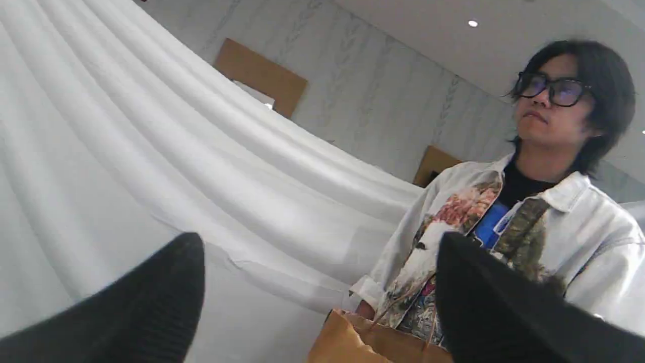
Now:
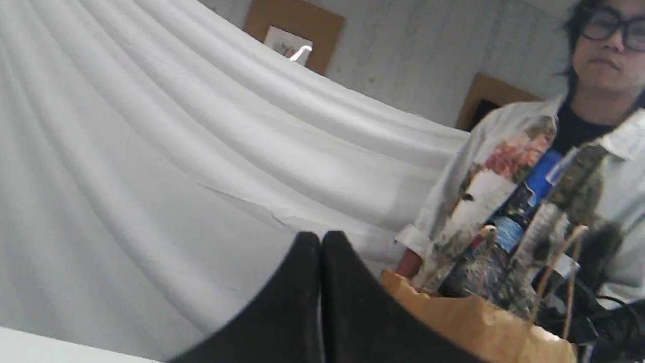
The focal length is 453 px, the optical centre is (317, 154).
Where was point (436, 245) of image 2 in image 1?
[389, 293]
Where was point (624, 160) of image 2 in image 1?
[564, 213]
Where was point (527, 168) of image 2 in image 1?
[476, 218]
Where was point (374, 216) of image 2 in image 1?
[327, 264]
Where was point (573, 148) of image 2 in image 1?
[518, 202]
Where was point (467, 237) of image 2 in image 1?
[419, 285]
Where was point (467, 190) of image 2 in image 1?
[421, 240]
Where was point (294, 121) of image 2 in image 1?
[256, 164]
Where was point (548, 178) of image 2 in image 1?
[495, 229]
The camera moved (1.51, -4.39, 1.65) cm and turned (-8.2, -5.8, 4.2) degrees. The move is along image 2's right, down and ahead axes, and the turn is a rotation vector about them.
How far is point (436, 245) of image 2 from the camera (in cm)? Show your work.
In image 1: (389, 293)
Lens distortion: small
Corrected for the turn = (389, 293) rotated by (8.2, 5.8, -4.2) degrees = (441, 220)
Disparity in y = 220 - 245 = -25 px
Pixels from centre = 220 - 154 = 66 px
Depth = (focal length * move down - pixels from centre * move ahead) / disparity = (453 * (-4.39) - 66 * 1.65) / (-25) = (-1988.67 - 108.9) / (-25) = -2097.57 / (-25) = 83.9 cm
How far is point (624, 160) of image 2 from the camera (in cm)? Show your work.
In image 1: (564, 213)
Lens distortion: small
Corrected for the turn = (564, 213) rotated by (8.2, 5.8, -4.2) degrees = (627, 129)
Disparity in y = 129 - 160 = -31 px
Pixels from centre = 129 - 154 = -25 px
Depth = (focal length * move down - pixels from centre * move ahead) / disparity = (453 * (-4.39) - (-25) * 1.65) / (-31) = (-1988.67 - (-41.25)) / (-31) = -1947.42 / (-31) = 62.8 cm
